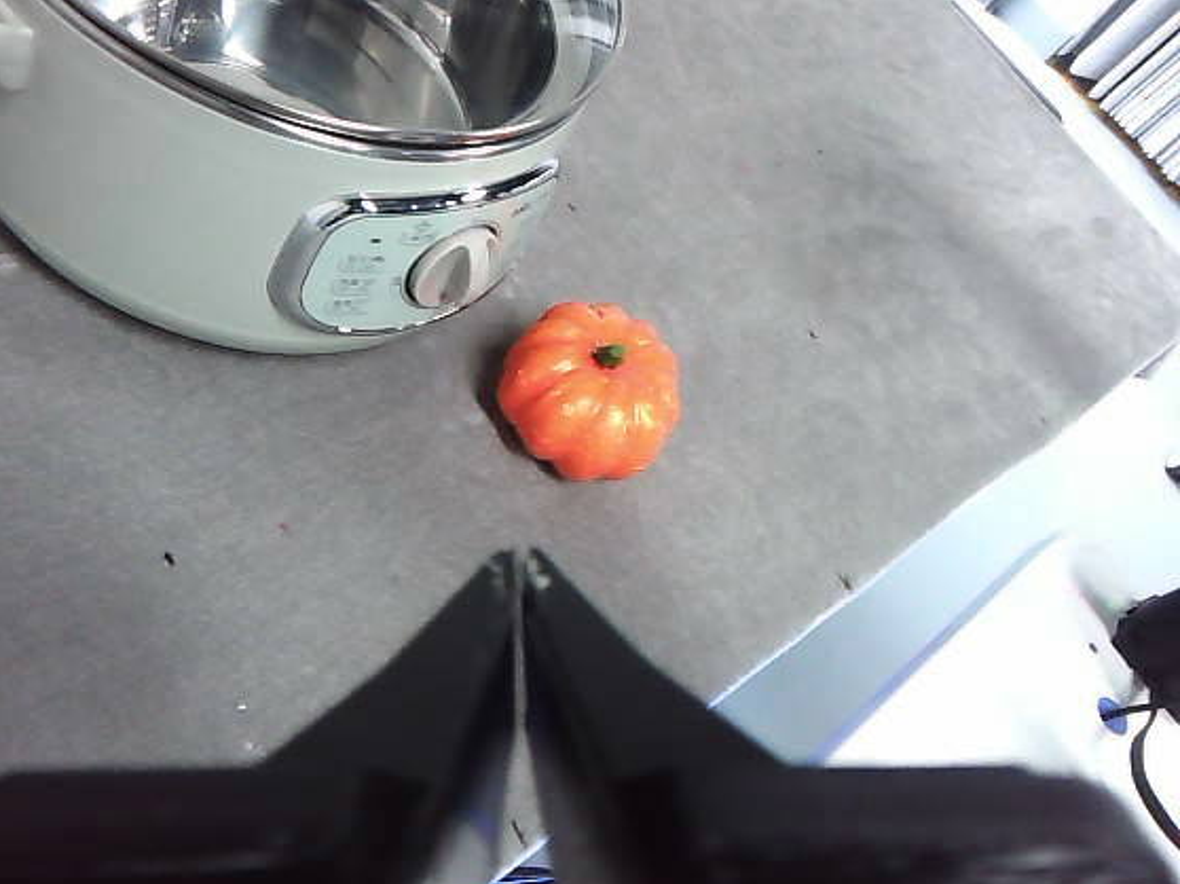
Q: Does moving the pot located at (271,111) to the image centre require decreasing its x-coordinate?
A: no
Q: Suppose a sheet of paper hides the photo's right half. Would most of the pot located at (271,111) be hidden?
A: no
